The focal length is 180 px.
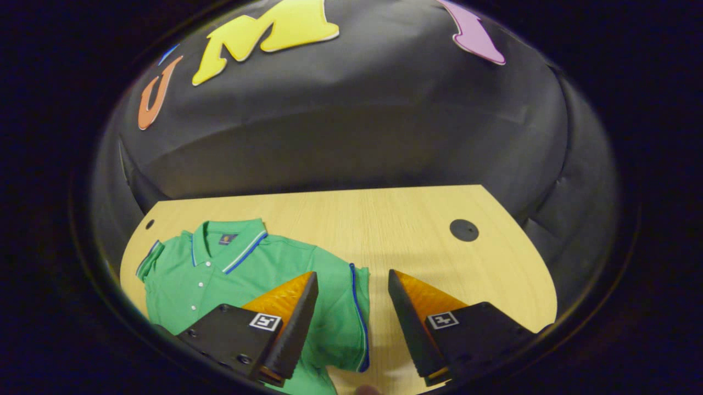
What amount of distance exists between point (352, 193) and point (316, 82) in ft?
0.874

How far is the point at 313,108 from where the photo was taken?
0.272 metres

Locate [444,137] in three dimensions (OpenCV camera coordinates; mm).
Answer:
(191, -152, 312)

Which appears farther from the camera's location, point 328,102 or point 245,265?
point 328,102

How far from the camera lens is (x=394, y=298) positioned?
116 millimetres

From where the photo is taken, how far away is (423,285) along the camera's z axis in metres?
0.109

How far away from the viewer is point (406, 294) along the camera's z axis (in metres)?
0.099

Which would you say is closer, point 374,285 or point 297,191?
point 374,285

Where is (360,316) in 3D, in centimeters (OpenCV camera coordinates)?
(0.9, 14.6, 15.7)

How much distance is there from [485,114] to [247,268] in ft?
1.829

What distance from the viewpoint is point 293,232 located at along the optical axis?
0.283 meters

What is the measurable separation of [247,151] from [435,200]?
0.414 meters

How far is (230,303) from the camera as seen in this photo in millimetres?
155

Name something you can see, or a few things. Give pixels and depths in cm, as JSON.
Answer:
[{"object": "wooden table", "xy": [417, 231], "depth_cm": 27.0}, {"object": "green shirt", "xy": [219, 269], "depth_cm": 19.9}]

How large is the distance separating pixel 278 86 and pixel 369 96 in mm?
169

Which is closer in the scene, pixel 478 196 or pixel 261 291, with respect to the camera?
pixel 261 291

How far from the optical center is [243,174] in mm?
358

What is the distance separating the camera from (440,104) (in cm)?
26.3
